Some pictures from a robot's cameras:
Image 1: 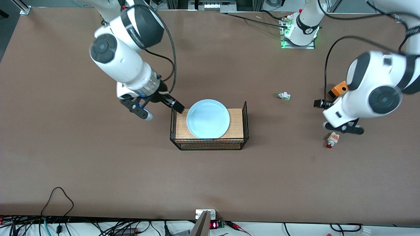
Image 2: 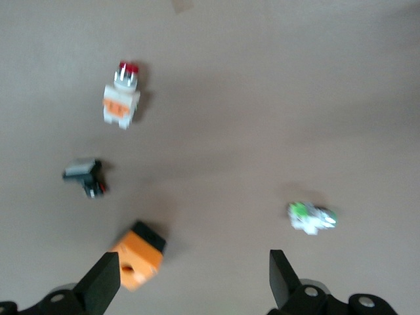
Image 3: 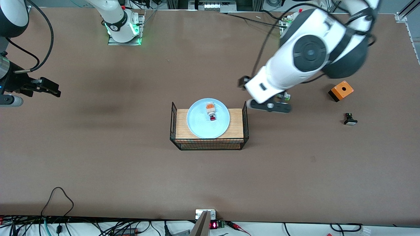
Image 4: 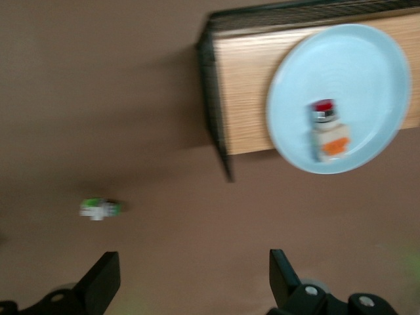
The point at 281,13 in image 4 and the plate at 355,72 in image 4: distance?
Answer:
12 cm.
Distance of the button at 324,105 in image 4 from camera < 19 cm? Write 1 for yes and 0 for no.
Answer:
0
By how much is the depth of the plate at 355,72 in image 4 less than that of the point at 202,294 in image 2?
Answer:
20 cm.
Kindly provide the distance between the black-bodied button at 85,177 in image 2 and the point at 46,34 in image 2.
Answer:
20 cm.
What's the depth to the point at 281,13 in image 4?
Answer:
30 cm.
